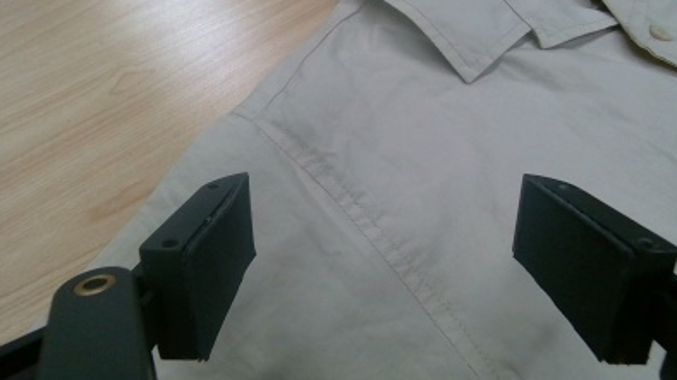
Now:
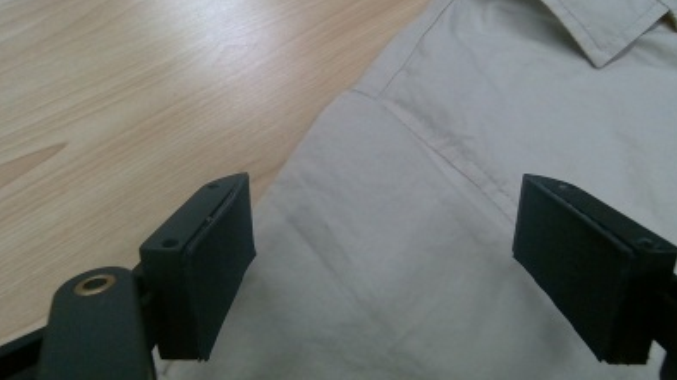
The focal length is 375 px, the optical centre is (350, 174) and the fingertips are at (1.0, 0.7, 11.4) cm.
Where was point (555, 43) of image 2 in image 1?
[433, 61]
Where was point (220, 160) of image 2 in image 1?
[104, 183]
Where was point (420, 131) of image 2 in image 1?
[290, 149]
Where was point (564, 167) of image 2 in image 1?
[420, 179]
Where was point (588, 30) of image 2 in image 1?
[456, 48]
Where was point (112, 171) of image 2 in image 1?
out of view
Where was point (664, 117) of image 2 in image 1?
[519, 128]
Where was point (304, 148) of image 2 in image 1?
[177, 170]
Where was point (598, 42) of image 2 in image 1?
[467, 59]
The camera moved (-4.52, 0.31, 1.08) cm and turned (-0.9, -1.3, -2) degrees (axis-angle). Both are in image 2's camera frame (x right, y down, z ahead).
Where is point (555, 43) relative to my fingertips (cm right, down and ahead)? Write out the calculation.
Match in image 1: (433, 61)
Lens distortion: small
Corrected for the turn = (433, 61) rotated by (0.9, 1.3, 2) degrees = (446, 57)
Shift in x = 446 − 555 = -109 px
Pixels from centre = 446 − 350 = 96 px
Depth = (focal length × move right − pixels from centre × move ahead) ÷ shift = (375 × (-4.52) − 96 × 1.08) ÷ (-109) = (-1695 − 103.68) ÷ (-109) = -1798.68 ÷ (-109) = 16.5 cm
Right of the camera ≈ 9.2 cm
Down from the camera ≈ -5.8 cm
From the fingertips = (right, down, depth) − fingertips = (9.2, -5.8, 16.5) − (1.0, 0.7, 11.4) = (8.2, -6.5, 5.1) cm
Between the fingers? no
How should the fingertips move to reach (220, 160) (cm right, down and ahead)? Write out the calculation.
Match in image 1: (104, 183)
Lens distortion: small
Corrected for the turn = (104, 183) rotated by (0.9, 1.3, 2) degrees = (116, 169)
Shift in x = 116 − 220 = -104 px
Pixels from centre = 116 − 350 = -234 px
Depth = (focal length × move right − pixels from centre × move ahead) ÷ shift = (375 × (-4.52) − (-234) × 1.08) ÷ (-104) = (-1695 − (-252.72)) ÷ (-104) = -1442.28 ÷ (-104) = 13.9 cm
Right of the camera = (x − centre x) × depth ÷ focal length = (220 − 350) × 13.9 ÷ 375 = -4.8 cm
Down from the camera = (y − centre y) × depth ÷ focal length = (160 − 174) × 13.9 ÷ 375 = -0.5 cm
From the fingertips = (right, down, depth) − fingertips = (-4.8, -0.5, 13.9) − (1.0, 0.7, 11.4) = (-5.8, -1.2, 2.5) cm
Between the fingers? no
